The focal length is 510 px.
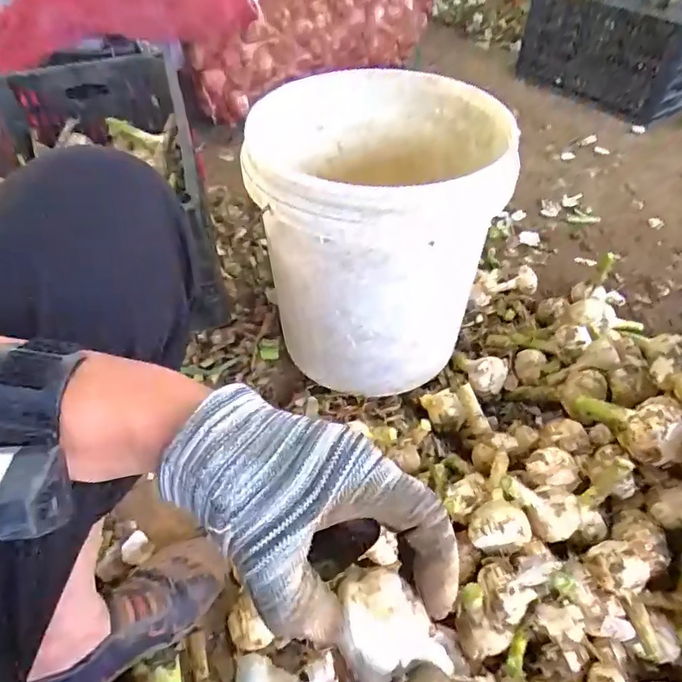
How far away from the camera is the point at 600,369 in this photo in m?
0.653

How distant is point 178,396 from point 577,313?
0.631 m

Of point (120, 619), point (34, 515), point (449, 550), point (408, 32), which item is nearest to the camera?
point (34, 515)

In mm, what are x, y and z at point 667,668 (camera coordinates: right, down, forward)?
(309, 309, 483)

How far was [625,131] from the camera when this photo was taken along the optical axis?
1224 millimetres

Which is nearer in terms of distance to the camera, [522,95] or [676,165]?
[676,165]

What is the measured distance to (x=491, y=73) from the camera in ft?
4.958

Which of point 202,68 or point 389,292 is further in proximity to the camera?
point 202,68

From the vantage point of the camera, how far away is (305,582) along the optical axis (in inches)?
8.06

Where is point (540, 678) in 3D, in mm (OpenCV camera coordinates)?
(184, 311, 472)

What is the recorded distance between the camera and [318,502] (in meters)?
0.219

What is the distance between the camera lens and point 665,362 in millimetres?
599

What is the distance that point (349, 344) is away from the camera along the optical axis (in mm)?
622

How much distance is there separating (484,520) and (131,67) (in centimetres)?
84.6

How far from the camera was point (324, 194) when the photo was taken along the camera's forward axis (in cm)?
46.6

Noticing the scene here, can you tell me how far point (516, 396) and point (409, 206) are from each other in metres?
0.365

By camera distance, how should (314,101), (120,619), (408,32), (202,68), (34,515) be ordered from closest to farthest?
(34,515) < (120,619) < (314,101) < (202,68) < (408,32)

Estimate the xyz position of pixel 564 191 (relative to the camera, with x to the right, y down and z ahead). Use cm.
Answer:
(46.6, -31.1, 106.4)

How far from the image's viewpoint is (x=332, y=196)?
0.465 m

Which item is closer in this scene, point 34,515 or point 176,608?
point 34,515

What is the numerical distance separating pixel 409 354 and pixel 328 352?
0.331 feet

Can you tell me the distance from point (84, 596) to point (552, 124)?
137.0 cm

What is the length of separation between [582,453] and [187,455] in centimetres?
49.7
